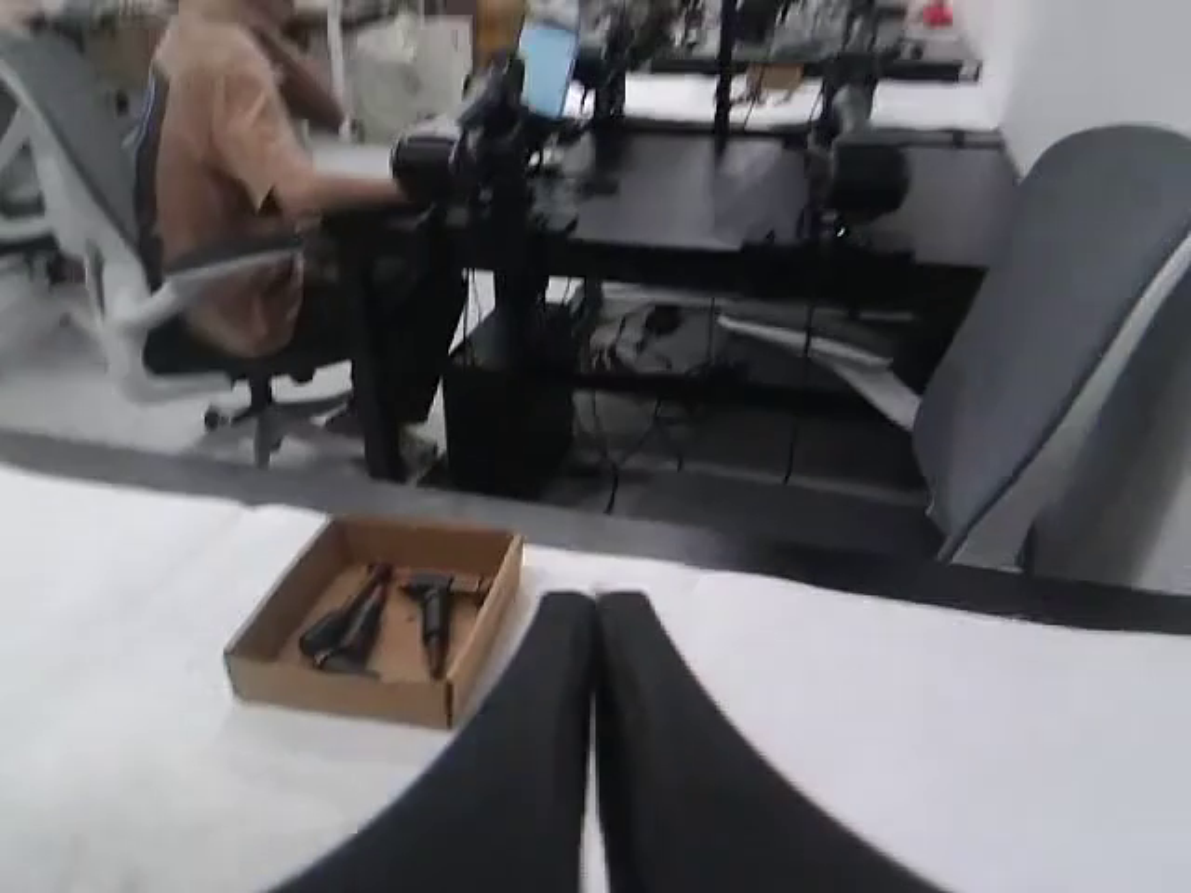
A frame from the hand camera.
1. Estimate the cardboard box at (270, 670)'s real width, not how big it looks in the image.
I'd estimate 6.3 in.
